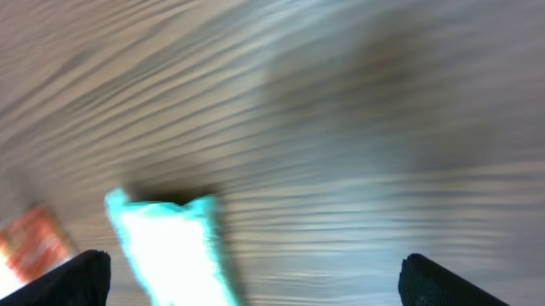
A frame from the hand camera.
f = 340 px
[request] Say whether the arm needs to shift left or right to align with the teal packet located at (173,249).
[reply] left
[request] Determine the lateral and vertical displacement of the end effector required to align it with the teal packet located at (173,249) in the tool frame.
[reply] left by 5.7 centimetres, down by 8.6 centimetres
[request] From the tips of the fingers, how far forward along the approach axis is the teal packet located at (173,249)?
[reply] around 10.4 centimetres
